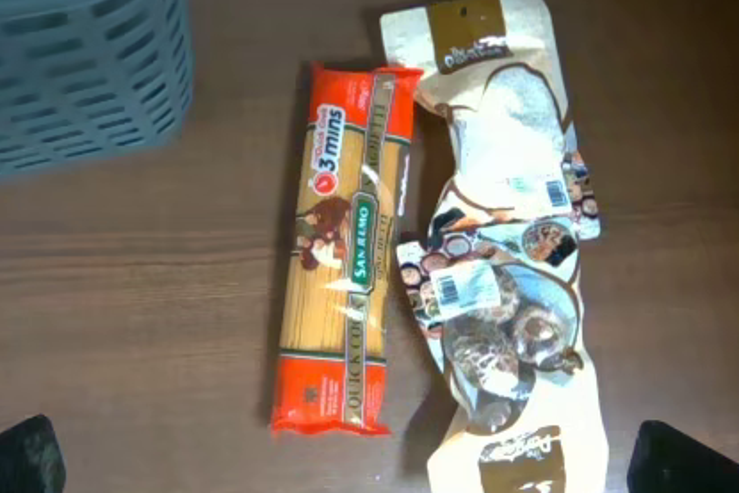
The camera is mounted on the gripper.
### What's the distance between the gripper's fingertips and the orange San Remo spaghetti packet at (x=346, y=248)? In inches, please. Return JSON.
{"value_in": 13.8}

